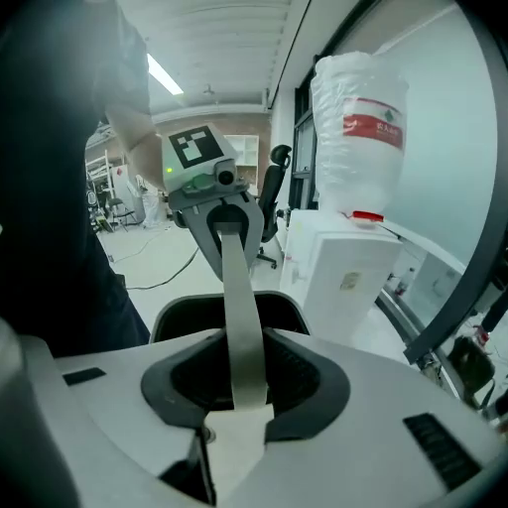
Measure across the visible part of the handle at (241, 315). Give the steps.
Physical size ≈ 2.4 cm
Edges: (225, 317), (258, 314)
Size in pixels = √((258 - 225)² + (317 - 314)²) = 33 px
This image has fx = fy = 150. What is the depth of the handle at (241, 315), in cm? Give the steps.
Distance = focal length × physical size / size in pixels = 150 × 2.4 / 33 = 10.9 cm
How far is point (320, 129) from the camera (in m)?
0.323
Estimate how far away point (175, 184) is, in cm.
15.7
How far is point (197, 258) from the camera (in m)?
1.837
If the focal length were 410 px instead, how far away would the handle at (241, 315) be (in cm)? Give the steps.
Distance = focal length × physical size / size in pixels = 410 × 2.4 / 33 = 29.8 cm
